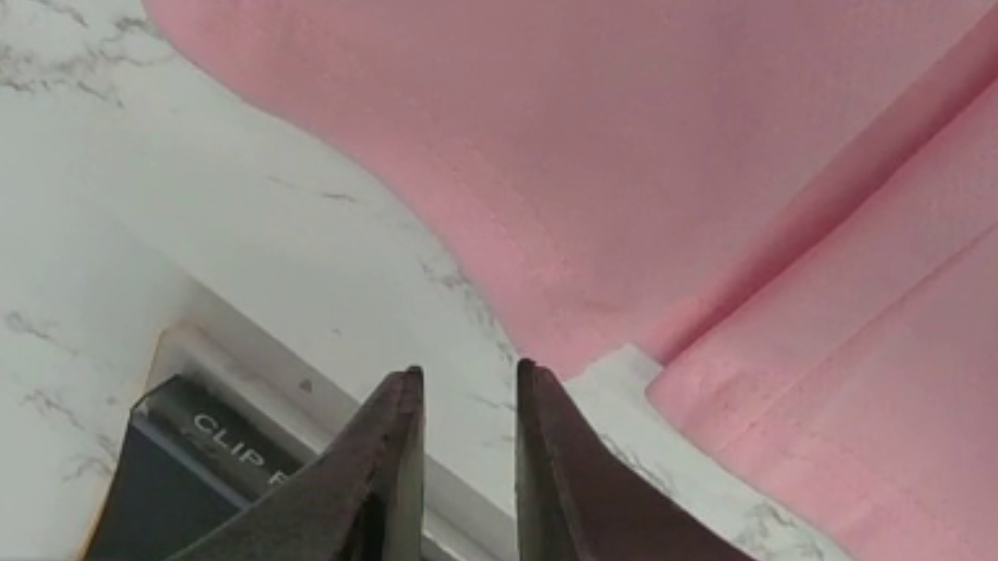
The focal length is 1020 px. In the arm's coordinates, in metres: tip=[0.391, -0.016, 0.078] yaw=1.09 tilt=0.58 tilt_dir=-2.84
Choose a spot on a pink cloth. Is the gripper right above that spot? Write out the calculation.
Pink cloth: pixel (801, 3)
Where the gripper would land: (600, 223)
Error right in the picture ≈ 0.032 m
Error up in the picture ≈ 0.045 m
Picture right, in the arm's axes = (cos(yaw), sin(yaw)) = (cos(1.09), sin(1.09)) = (0.462, 0.887)
Picture up, in the arm's axes = (-sin(yaw), cos(yaw)) = (-0.887, 0.462)
Move = error right · picture right + error up · picture up = 0.032 · (0.462, 0.887) + 0.045 · (-0.887, 0.462) = (-0.025, 0.049) m
Target = tip + move = (0.391, -0.016) + (-0.025, 0.049) = (0.366, 0.033) m
Length of the move = √((-0.025)² + 0.049²) = 0.055 m
Lined up (within 0.02 m)? 0.055 ≥ 0.02, so no
